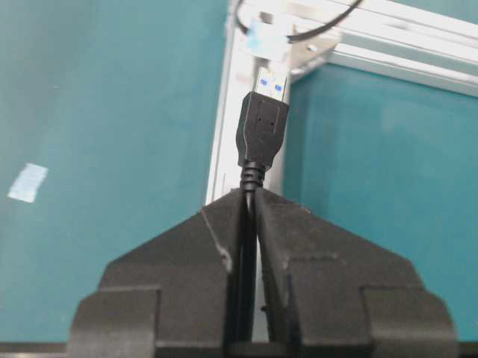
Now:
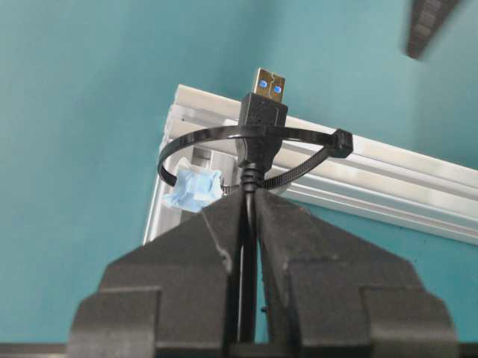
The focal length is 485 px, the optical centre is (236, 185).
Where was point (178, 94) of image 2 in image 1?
out of view
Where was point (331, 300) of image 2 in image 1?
on the gripper
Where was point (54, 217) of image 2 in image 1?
[147, 76]
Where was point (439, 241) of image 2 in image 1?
[467, 100]
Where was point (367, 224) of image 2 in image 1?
[403, 86]
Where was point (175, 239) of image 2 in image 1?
on the gripper
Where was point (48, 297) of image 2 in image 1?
[150, 134]
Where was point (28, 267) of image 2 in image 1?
[132, 112]
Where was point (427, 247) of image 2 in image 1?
[457, 104]
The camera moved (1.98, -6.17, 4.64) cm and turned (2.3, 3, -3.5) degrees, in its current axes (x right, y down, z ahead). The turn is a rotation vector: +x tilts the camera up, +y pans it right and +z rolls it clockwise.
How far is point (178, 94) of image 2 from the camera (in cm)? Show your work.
In image 1: out of view, so can't triangulate
Depth by eye ≈ 20.5 cm
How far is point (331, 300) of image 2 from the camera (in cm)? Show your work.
In image 1: it moves with the camera, so can't triangulate
Depth by eye ≈ 7.2 cm
